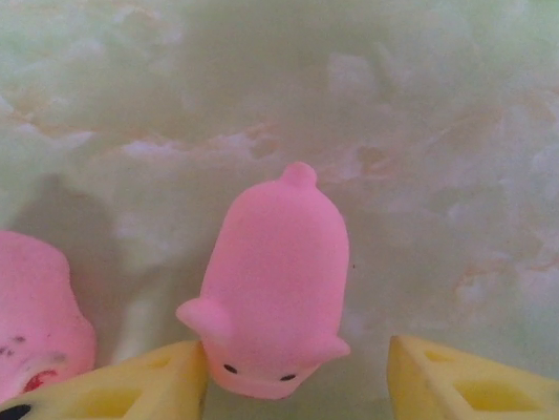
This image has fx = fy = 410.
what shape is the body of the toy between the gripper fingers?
It's a rounded, elongated oval with a small nub at one end.
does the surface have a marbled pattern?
Yes, it does.
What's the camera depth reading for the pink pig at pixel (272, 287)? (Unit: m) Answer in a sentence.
I'd say 0.078m.
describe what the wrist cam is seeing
A pink pig toy sits between two yellow gripper fingers on a pale green marbled surface, with another pink toy partly visible at the left edge.
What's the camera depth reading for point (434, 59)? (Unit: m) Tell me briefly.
0.114m, roughly.
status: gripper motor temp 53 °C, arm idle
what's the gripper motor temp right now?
53 °C
